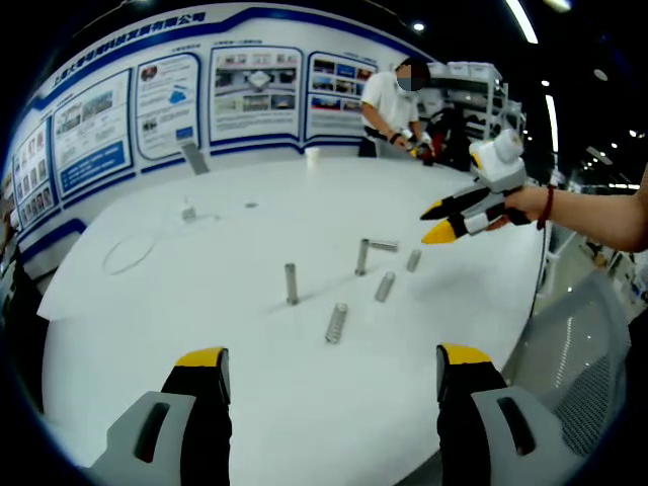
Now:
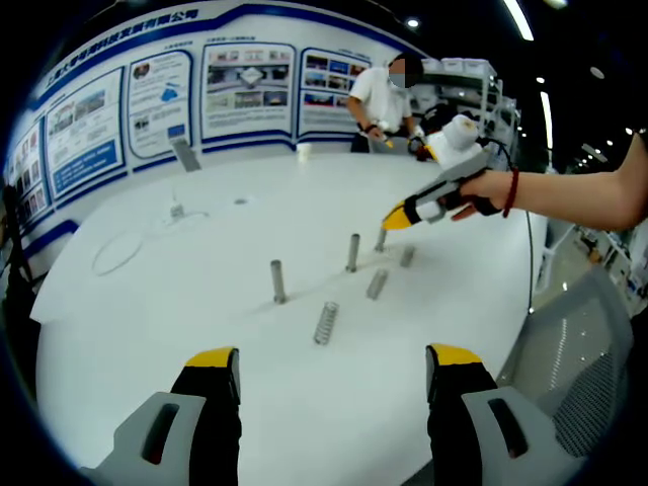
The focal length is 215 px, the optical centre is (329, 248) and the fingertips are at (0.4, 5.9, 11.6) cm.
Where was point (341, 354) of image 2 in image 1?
[351, 355]
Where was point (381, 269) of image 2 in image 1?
[389, 273]
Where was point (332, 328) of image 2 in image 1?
[342, 329]
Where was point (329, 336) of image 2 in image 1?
[340, 336]
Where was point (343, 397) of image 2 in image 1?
[353, 394]
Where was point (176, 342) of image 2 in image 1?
[187, 341]
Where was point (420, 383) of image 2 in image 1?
[427, 382]
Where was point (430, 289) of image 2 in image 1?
[436, 292]
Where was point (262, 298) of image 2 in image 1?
[274, 299]
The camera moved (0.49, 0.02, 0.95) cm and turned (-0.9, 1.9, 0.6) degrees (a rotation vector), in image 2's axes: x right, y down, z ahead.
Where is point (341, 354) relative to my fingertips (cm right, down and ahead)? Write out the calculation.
Same point in image 1: (351, 355)
Lens distortion: small
Without the rotation = (351, 355) rotated by (0.9, -1.9, -0.6) degrees = (345, 350)
Shift in x = 345 - 341 = 4 px, too small to triangulate
Depth by eye ≈ 19.8 cm
Right of the camera ≈ 1.3 cm
Down from the camera ≈ 10.8 cm
From the fingertips = (right, down, depth) - fingertips = (1.3, 10.8, 19.8) - (0.4, 5.9, 11.6) = (0.9, 4.9, 8.2) cm
If I closed now, would that point be between the fingertips? no
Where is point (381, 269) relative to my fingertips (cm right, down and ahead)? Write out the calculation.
Same point in image 1: (389, 273)
Lens distortion: small
Without the rotation = (389, 273) rotated by (0.9, -1.9, -0.6) degrees = (382, 269)
Shift in x = 382 - 381 = 1 px, too small to triangulate
Depth by eye ≈ 30.2 cm
Right of the camera ≈ 7.5 cm
Down from the camera ≈ 3.1 cm
From the fingertips = (right, down, depth) - fingertips = (7.5, 3.1, 30.2) - (0.4, 5.9, 11.6) = (7.1, -2.8, 18.6) cm
If I closed now, would that point be between the fingertips? no
